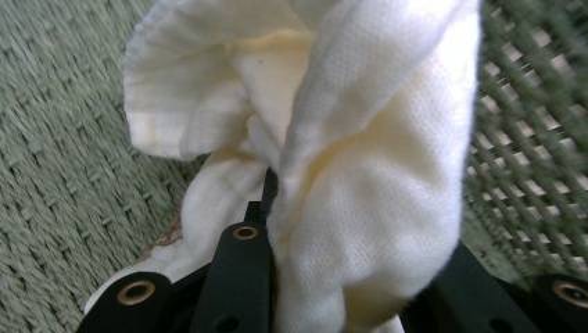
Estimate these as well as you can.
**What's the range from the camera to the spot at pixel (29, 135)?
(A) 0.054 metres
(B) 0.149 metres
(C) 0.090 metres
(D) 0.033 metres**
B

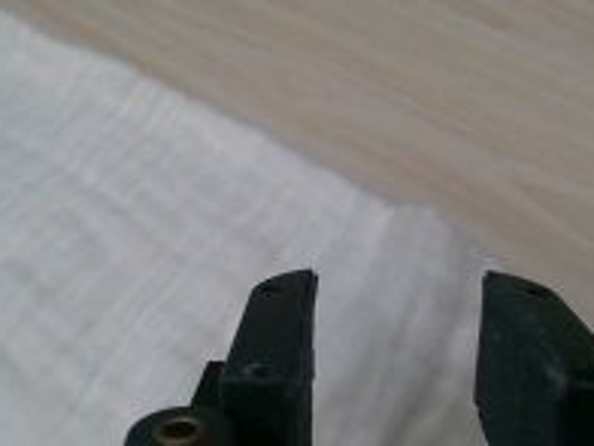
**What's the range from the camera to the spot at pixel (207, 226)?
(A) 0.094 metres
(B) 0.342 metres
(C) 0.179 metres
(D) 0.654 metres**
C

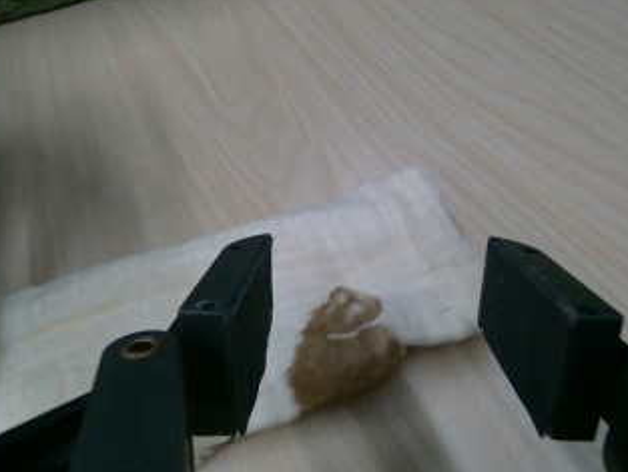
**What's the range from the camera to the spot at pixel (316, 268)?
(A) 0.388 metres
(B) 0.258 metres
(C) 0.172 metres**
C

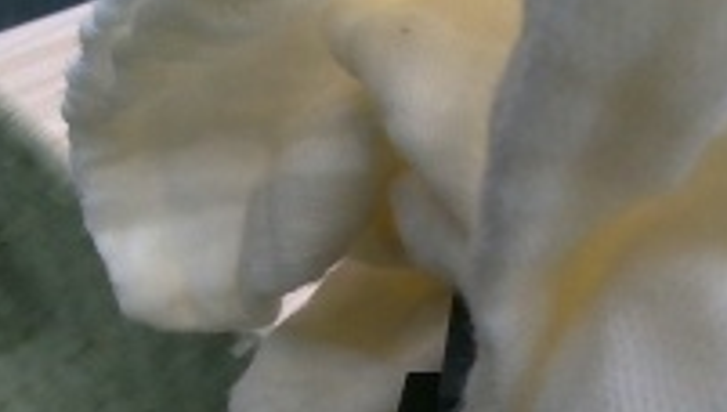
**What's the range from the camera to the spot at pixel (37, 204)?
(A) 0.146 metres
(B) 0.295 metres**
B

